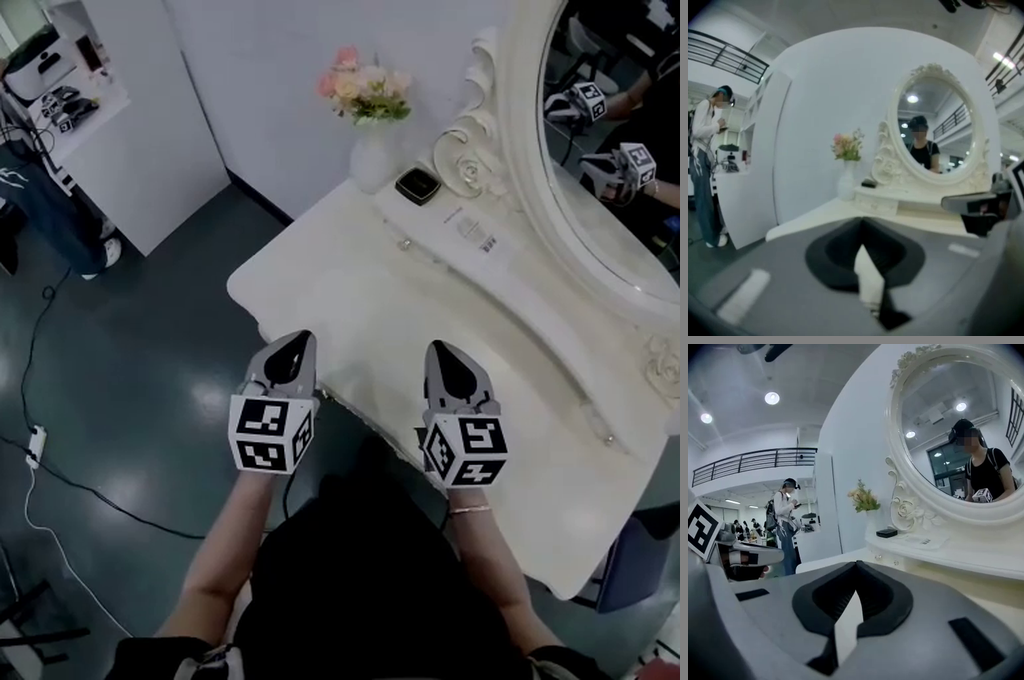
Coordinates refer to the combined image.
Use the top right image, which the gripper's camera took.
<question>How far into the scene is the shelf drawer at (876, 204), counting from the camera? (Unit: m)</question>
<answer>0.355 m</answer>
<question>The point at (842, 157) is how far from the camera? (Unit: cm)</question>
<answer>45.3 cm</answer>
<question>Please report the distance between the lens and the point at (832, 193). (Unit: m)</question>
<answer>0.617 m</answer>
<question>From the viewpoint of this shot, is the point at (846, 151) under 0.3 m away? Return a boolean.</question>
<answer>false</answer>
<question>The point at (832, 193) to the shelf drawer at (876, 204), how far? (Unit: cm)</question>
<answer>34.7 cm</answer>
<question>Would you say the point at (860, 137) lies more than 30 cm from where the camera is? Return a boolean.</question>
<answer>true</answer>
